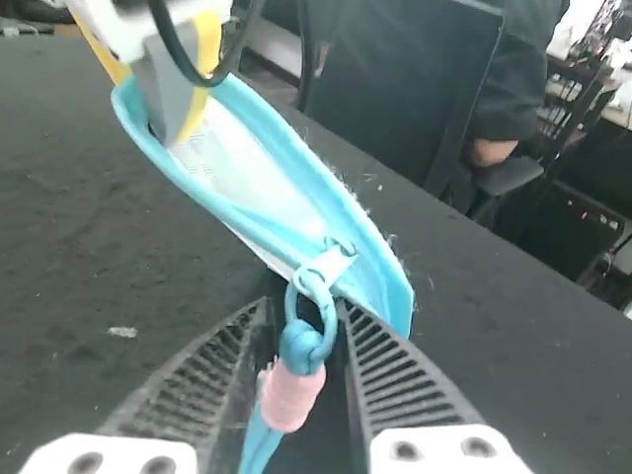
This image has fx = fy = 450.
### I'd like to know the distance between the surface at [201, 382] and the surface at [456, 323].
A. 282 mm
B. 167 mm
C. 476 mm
A

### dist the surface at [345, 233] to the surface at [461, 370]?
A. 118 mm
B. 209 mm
B

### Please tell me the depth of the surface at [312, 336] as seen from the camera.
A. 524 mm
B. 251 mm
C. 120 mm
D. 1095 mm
C

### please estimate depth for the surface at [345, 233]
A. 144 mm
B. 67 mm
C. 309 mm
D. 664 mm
A

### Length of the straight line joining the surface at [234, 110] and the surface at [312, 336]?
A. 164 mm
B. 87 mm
B

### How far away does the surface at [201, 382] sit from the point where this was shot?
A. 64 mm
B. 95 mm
B

